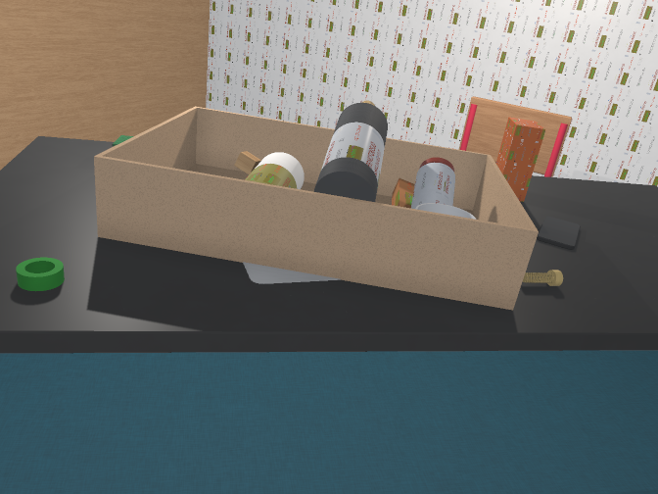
**Range to the block at pixel column 247, row 162? A rough figure will do. Say it as you would aloud.**
nine hundred fifty-seven millimetres

**Range to the bottle at pixel column 354, row 154? A rough figure will do. Say it as you would aloud.**
seven hundred seventy-one millimetres

**Range to the box at pixel column 520, row 153? A rough figure will do. Say it as you would aloud.**
one thousand one hundred seventy millimetres

**Range to point column 572, row 395? A rough figure will do. Say it as you would aloud.**
one thousand nine hundred ten millimetres

**Range to point column 481, row 166? A rough figure will do. Say it as you would aloud.**
one thousand sixty-five millimetres

